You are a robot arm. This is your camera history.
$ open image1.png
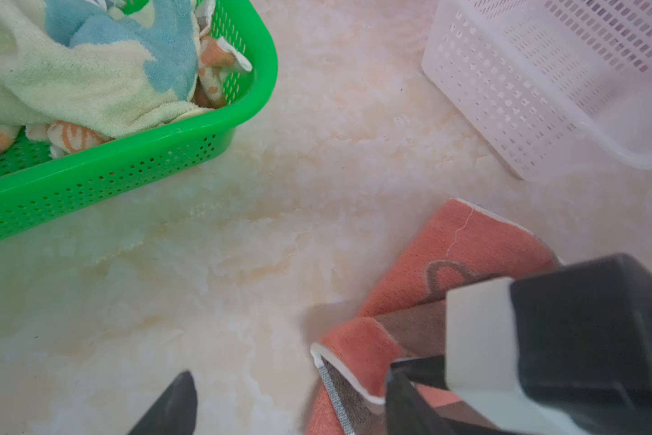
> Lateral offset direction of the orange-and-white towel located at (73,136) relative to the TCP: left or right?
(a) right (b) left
b
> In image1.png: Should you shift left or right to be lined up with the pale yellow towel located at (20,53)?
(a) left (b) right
a
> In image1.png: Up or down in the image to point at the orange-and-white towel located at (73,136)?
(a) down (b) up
b
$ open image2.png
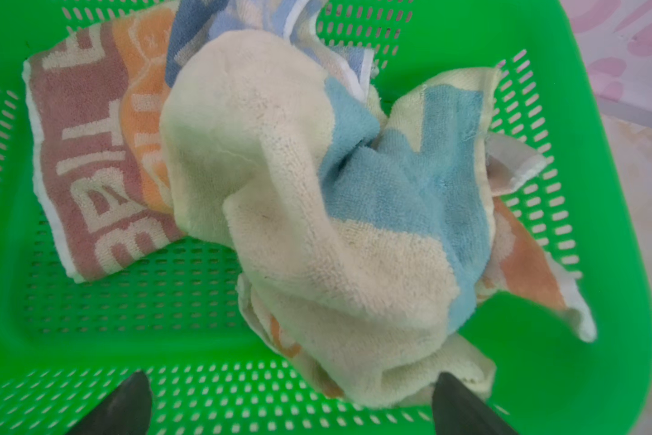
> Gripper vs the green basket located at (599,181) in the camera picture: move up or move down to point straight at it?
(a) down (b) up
b
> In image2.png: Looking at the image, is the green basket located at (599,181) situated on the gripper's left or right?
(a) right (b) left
a
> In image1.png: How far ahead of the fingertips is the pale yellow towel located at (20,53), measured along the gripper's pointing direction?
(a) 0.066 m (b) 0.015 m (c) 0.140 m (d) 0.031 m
c
